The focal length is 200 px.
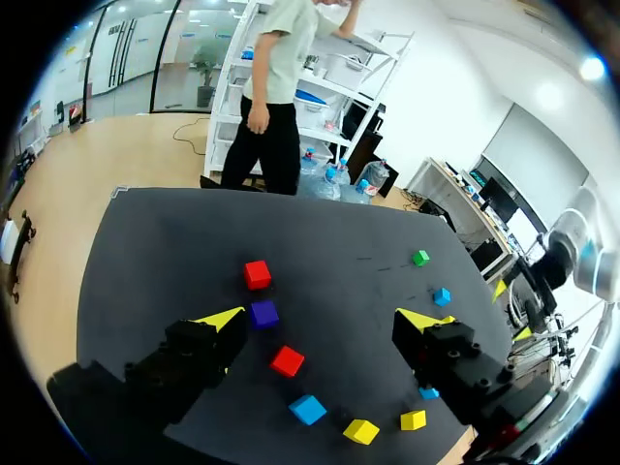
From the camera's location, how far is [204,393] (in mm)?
159

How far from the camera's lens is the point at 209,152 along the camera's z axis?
49.23 inches

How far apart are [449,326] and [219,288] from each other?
28.0 cm

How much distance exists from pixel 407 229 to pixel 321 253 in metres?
0.355

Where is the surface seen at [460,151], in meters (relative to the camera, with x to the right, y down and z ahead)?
(2.218, -1.335, 2.431)

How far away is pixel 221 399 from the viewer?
163 mm

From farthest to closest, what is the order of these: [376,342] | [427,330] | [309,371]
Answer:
1. [376,342]
2. [309,371]
3. [427,330]

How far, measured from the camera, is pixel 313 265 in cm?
36.2

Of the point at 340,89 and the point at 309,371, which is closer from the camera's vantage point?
the point at 309,371

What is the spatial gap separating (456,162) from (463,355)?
355.3cm

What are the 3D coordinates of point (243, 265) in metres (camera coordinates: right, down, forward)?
(-0.119, 0.046, 0.303)

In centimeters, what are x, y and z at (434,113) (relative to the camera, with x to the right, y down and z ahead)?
(148.6, -158.5, 196.9)

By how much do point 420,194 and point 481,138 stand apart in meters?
1.544

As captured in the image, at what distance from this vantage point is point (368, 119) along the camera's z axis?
141.5 cm

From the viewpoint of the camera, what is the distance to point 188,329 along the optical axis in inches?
2.48

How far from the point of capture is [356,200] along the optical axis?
55.47 inches

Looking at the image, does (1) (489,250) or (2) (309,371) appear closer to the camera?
(2) (309,371)

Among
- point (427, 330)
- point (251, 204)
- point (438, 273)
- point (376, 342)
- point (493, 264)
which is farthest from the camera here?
point (493, 264)

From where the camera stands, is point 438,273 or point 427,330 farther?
point 438,273

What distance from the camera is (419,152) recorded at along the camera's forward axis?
2426 millimetres

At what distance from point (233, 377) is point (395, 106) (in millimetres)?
2591

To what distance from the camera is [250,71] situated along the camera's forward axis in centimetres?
115.4

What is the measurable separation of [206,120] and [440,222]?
2886 mm
